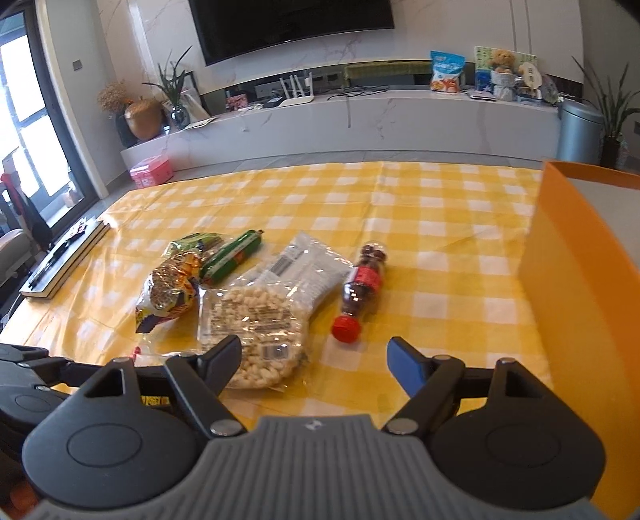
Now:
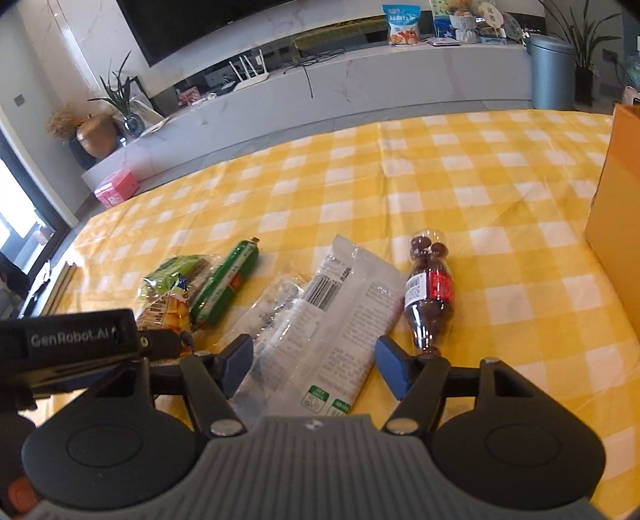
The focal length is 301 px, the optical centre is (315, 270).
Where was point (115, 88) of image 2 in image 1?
[170, 78]
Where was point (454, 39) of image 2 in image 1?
[492, 94]
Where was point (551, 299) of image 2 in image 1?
[468, 309]
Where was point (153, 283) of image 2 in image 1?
[178, 246]
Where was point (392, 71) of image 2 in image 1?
[427, 116]
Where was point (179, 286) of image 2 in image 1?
[197, 248]
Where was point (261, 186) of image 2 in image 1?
[276, 195]
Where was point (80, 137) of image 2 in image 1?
[128, 115]
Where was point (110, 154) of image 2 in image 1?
[152, 138]
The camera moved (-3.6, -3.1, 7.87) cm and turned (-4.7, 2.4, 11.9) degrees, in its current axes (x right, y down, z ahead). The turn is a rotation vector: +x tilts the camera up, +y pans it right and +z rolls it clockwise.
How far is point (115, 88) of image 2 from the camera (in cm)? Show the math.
Match in image 1: (170, 78)
Lens distortion: too large to triangulate
Estimated depth: about 139.1 cm
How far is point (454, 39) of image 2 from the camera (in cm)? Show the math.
Match in image 1: (492, 94)
Lens distortion: too large to triangulate
Estimated depth: about 105.5 cm
